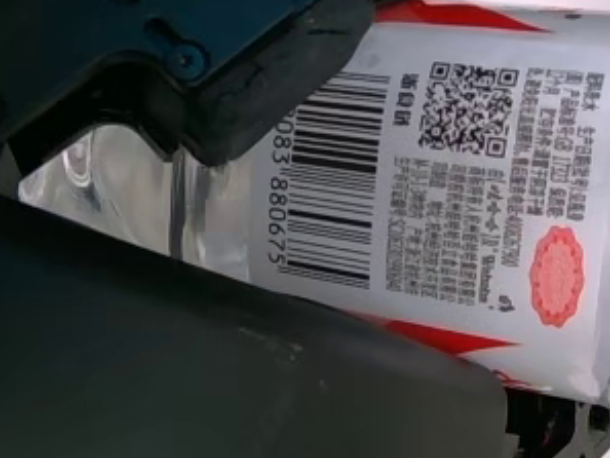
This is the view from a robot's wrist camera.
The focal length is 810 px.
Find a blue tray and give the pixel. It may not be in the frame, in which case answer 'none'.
none
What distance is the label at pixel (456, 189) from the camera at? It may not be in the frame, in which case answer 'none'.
9.3 cm
